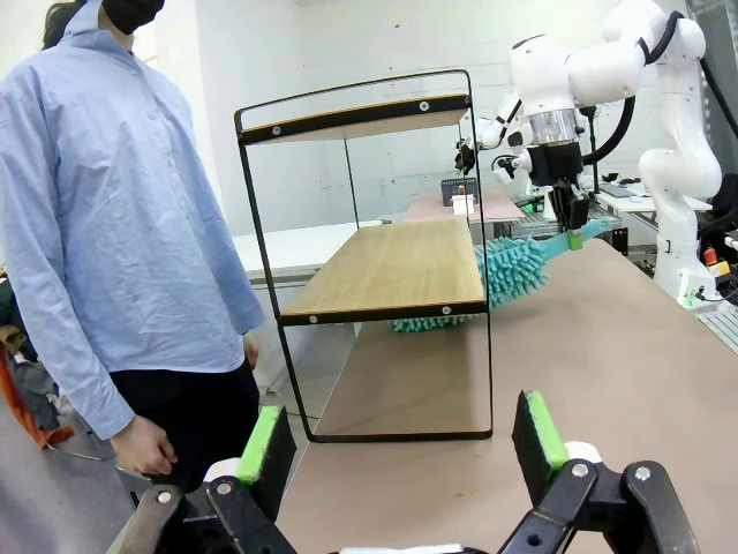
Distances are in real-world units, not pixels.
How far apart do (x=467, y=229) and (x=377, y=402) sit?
11.90 inches

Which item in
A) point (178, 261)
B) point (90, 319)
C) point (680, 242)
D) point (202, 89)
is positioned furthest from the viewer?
point (202, 89)

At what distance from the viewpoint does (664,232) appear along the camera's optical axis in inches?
33.39

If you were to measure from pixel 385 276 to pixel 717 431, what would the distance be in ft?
1.412

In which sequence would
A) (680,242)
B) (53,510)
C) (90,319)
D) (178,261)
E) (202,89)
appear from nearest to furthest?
(90,319)
(178,261)
(680,242)
(53,510)
(202,89)

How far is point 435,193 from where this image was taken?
2.784 meters

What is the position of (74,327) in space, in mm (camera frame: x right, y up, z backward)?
(-382, -56, -446)

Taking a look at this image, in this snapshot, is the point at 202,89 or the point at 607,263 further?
the point at 202,89

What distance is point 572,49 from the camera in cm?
295.3

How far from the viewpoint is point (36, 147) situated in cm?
39.3

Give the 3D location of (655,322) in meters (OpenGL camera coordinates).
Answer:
(0.471, -0.064, -0.574)

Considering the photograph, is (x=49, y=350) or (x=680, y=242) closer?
(x=49, y=350)

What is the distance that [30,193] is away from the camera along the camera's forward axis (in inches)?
15.51

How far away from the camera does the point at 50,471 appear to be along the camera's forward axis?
1508 mm

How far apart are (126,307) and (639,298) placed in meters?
0.862

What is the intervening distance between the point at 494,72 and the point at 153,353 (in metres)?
3.521

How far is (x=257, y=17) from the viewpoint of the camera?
7.759 ft

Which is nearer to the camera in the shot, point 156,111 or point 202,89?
point 156,111

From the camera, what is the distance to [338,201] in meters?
3.713

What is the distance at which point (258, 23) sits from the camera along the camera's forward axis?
7.802ft

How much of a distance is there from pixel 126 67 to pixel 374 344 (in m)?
0.620

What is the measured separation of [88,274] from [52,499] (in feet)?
5.537

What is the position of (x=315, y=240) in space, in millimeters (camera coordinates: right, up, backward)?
(-197, 157, -1516)
